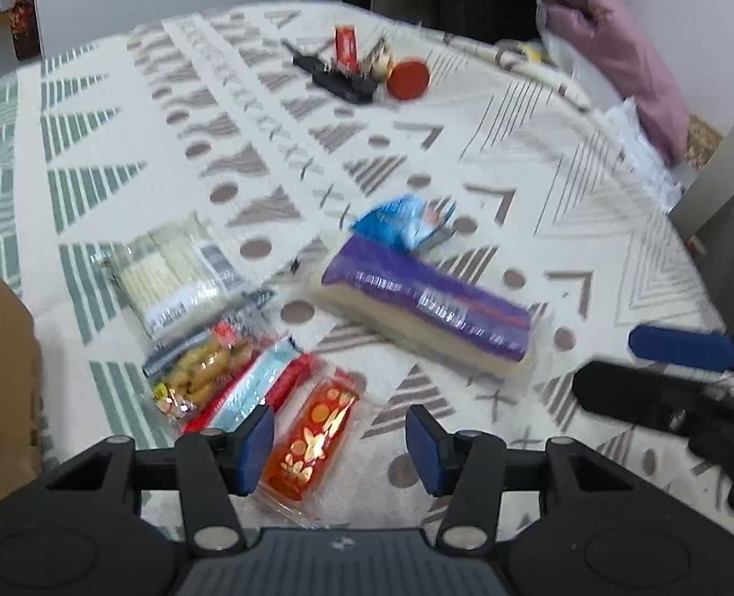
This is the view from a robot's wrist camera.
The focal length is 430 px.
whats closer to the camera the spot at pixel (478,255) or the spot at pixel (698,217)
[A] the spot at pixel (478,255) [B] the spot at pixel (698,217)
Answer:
A
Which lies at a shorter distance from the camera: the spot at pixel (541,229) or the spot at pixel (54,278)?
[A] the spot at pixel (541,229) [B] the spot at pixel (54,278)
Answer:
B
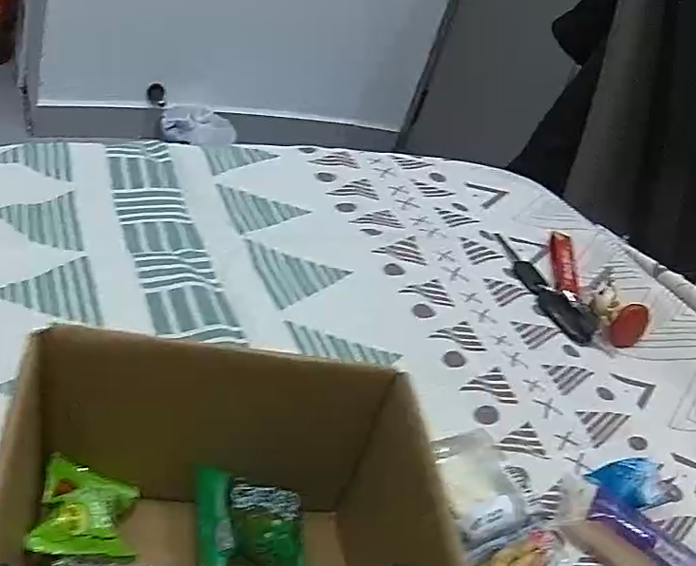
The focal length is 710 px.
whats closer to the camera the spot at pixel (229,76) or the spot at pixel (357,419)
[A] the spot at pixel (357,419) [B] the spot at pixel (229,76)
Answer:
A
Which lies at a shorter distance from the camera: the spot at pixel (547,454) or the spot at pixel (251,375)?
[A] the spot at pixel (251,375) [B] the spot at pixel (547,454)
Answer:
A
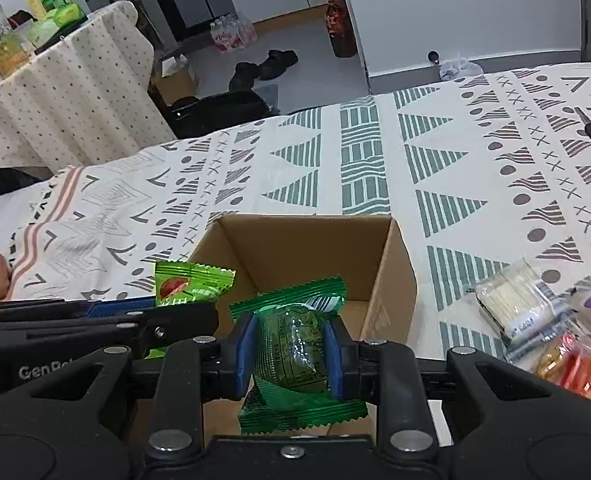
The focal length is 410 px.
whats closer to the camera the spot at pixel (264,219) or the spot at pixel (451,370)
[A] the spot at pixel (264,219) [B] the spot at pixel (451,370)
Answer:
B
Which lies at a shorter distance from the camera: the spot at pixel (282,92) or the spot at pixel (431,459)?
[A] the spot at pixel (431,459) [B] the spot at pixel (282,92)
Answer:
A
